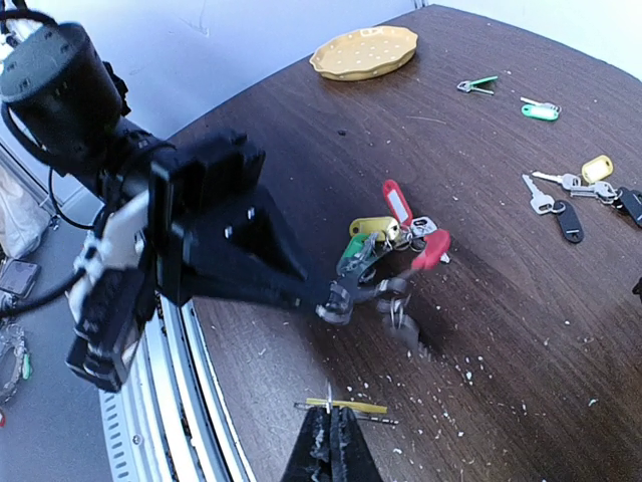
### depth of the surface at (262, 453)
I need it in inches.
9.1 in.

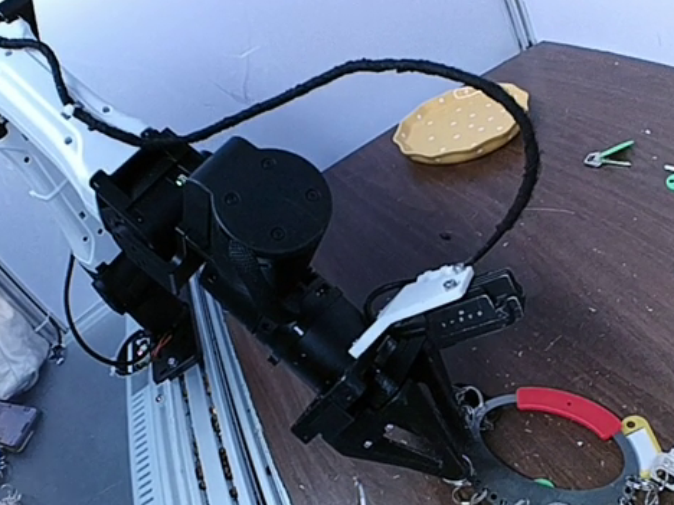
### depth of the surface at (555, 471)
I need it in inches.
10.8 in.

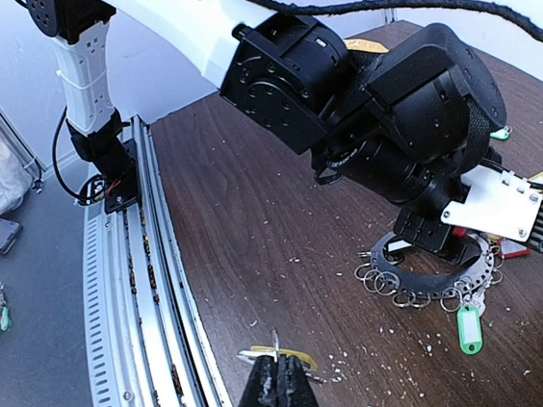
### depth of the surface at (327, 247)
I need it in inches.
14.0 in.

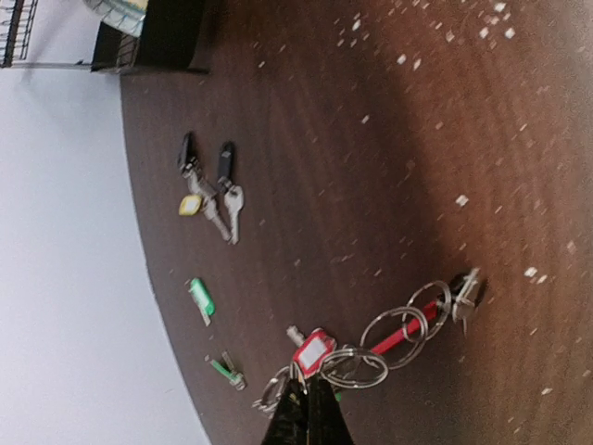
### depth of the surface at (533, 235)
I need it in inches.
4.7 in.

